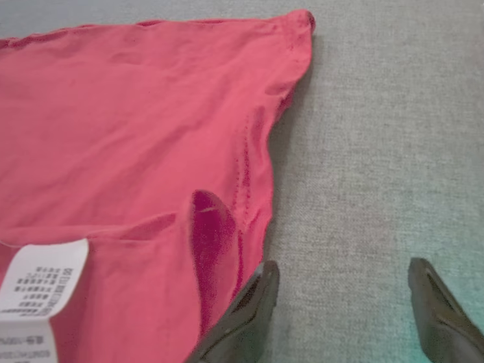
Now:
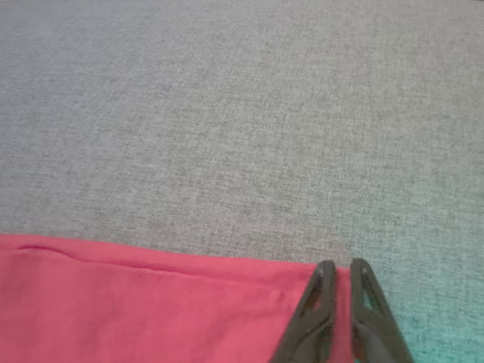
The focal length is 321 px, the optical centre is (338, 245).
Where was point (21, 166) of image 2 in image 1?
[120, 16]
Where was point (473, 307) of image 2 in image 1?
[382, 37]
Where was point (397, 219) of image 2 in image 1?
[341, 14]
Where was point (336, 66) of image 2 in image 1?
out of view
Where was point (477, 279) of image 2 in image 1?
[384, 29]
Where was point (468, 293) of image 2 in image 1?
[379, 33]
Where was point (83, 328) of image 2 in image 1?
[167, 50]
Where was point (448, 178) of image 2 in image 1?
[370, 2]
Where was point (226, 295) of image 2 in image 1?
[247, 36]
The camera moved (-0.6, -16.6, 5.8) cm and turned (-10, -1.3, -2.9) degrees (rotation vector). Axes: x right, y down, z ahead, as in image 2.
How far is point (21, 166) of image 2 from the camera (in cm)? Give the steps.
Same point in image 1: (120, 16)
Lens distortion: too large to triangulate
Depth by eye ≈ 12.6 cm
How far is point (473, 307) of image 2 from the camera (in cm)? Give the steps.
Same point in image 1: (382, 37)
Lens distortion: small
Without the rotation = (382, 37) rotated by (10, 1.3, 2.9) degrees = (410, -52)
Disparity in y = -52 - 307 = -359 px
Pixels from centre = -52 - 245 = -297 px
Depth = (focal length * move down - pixels from centre * move ahead) / disparity = (321 * (-16.6) - (-297) * 5.8) / (-359) = (-5328.6 - (-1722.6)) / (-359) = -3606 / (-359) = 10.0 cm
